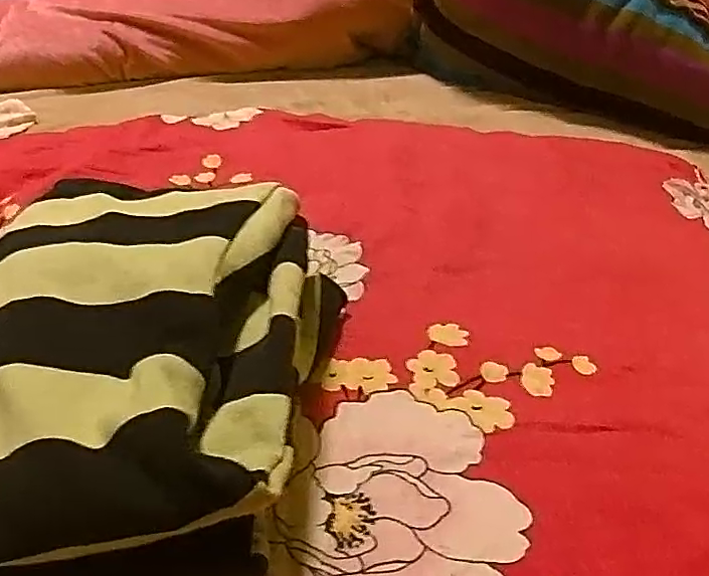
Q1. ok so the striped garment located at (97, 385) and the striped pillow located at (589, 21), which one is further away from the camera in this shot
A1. the striped pillow

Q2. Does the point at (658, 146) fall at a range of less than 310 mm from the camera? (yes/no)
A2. no

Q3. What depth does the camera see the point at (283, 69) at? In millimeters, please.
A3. 882 mm

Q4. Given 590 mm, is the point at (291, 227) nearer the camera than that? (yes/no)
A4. yes

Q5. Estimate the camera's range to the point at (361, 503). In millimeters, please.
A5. 238 mm

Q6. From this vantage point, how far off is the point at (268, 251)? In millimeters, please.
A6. 293 mm

